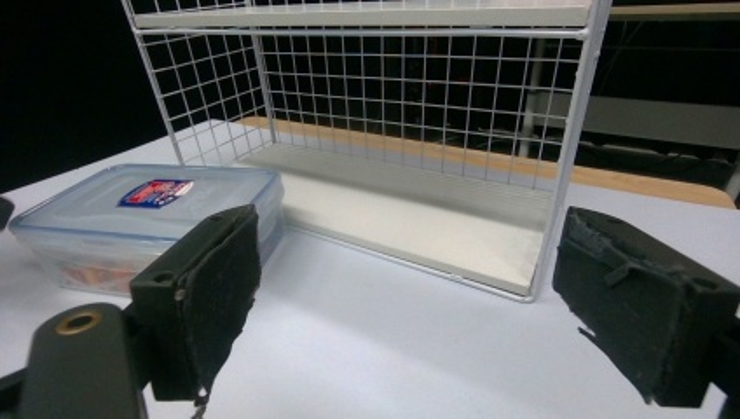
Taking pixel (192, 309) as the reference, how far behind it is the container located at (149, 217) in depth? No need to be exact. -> ~23 cm.
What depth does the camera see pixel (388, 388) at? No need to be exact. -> ~23 cm.
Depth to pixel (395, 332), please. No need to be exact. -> ~27 cm.
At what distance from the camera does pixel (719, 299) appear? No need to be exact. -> ~6 cm.
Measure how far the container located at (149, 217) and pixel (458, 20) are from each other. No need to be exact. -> ~26 cm.
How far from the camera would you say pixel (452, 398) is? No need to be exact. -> ~23 cm.
